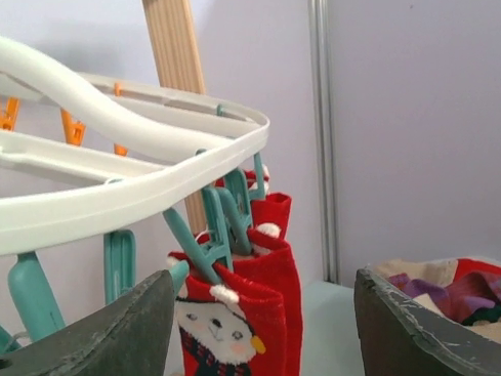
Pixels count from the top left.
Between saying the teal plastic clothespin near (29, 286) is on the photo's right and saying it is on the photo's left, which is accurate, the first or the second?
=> the second
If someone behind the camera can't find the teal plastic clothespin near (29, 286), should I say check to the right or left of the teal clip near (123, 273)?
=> left
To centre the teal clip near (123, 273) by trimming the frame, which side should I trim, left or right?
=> right
